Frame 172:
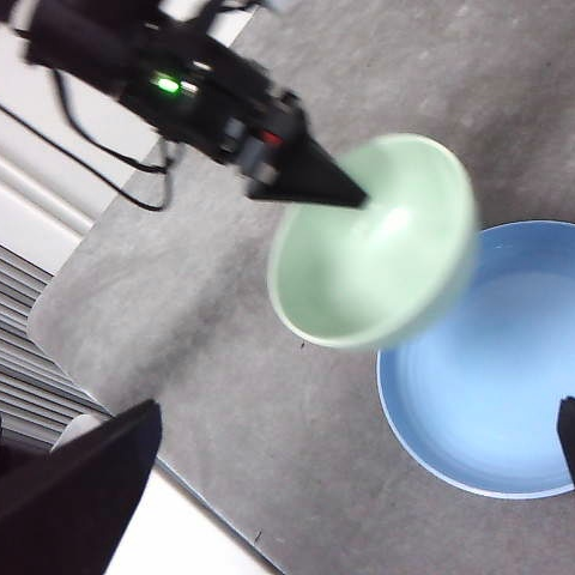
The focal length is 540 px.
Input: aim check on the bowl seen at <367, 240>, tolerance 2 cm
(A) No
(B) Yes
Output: (A) No
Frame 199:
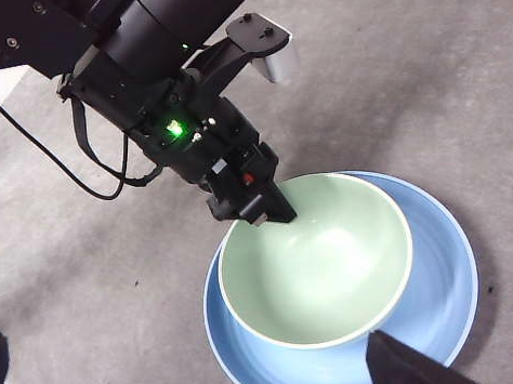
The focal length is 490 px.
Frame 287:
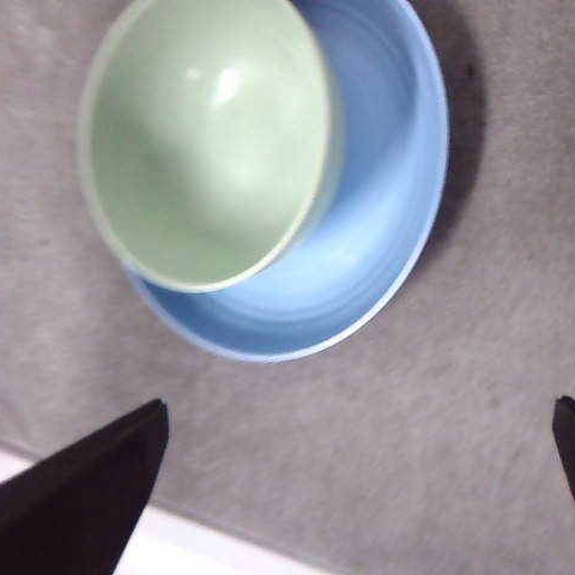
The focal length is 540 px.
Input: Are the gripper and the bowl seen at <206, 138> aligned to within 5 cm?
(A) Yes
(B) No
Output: (B) No
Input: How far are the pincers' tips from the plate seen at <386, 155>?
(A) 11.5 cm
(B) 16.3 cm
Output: (B) 16.3 cm
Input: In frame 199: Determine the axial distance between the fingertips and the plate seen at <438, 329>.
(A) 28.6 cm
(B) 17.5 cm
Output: (B) 17.5 cm
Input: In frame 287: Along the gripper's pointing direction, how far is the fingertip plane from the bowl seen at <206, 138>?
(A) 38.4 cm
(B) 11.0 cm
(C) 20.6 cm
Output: (C) 20.6 cm
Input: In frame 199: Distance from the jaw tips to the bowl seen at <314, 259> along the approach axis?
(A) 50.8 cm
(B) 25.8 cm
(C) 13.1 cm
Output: (B) 25.8 cm
